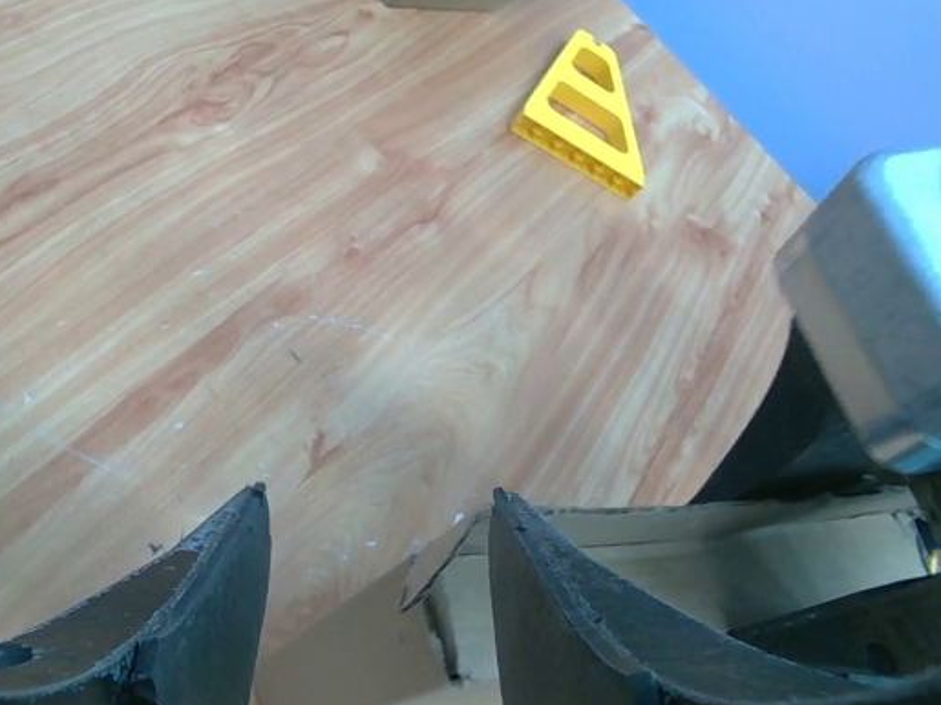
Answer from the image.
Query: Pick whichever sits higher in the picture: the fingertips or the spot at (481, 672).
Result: the fingertips
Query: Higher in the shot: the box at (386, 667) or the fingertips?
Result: the fingertips
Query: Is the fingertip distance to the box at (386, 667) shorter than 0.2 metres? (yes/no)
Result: yes
